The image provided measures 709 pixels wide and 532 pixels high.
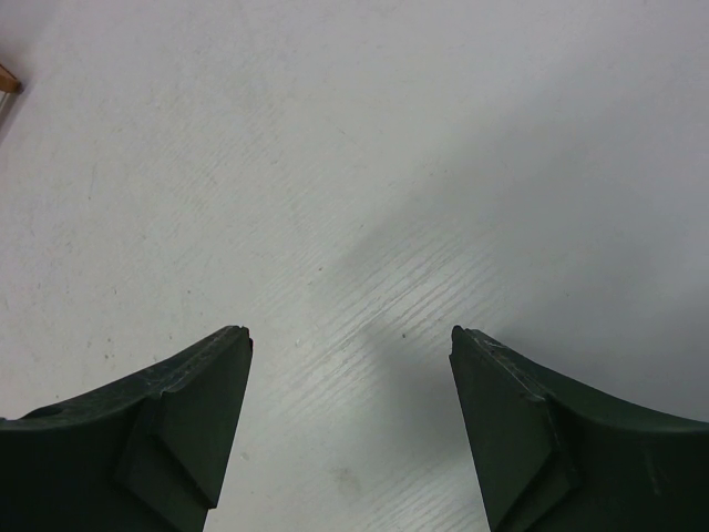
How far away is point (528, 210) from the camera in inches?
7.16

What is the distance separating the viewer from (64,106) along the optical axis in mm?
305

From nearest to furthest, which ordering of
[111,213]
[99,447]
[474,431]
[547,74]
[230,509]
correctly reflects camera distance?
1. [99,447]
2. [474,431]
3. [547,74]
4. [230,509]
5. [111,213]

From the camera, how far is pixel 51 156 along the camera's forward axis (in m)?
0.304

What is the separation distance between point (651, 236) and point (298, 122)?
0.169 meters

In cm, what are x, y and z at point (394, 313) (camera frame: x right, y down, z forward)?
(1.9, 2.2, 19.7)

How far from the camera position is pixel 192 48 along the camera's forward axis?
0.266m

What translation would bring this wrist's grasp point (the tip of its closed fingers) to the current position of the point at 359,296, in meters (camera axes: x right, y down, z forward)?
(0.006, -0.004, 0.055)

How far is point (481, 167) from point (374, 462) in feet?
0.454

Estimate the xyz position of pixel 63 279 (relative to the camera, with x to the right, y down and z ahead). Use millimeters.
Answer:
(-189, 10, 283)

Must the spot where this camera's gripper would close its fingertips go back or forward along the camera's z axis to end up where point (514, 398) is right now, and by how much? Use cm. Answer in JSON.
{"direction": "back", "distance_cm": 5.7}

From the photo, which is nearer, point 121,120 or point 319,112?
point 319,112

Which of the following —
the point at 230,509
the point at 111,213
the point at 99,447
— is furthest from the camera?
the point at 111,213

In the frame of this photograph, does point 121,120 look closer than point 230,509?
No

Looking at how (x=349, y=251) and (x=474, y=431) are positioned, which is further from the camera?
(x=349, y=251)

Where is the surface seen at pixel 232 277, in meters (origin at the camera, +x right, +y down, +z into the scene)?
(-0.064, 0.007, 0.233)

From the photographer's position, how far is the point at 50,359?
278mm

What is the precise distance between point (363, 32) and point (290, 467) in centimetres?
21.9

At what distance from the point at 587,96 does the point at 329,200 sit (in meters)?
0.121

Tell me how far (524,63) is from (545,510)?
0.178 metres

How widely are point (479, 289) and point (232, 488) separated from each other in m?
0.156

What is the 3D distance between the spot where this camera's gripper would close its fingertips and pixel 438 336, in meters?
0.058

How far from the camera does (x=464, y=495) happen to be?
0.580 feet

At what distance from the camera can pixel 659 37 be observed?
17.2cm

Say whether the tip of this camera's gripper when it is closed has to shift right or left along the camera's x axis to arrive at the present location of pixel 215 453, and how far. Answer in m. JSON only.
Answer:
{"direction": "left", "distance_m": 0.034}

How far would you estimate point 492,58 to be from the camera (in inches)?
7.72

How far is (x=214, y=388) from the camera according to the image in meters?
0.114
